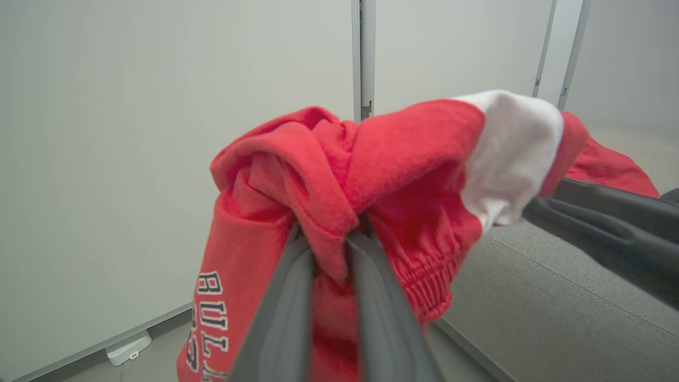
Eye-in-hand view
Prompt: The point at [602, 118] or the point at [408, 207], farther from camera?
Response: The point at [602, 118].

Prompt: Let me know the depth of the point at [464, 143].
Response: About 8 centimetres.

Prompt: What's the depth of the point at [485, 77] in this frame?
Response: About 107 centimetres.

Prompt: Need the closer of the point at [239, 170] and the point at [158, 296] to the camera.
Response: The point at [239, 170].

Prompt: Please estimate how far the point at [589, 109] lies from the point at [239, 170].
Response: About 169 centimetres.

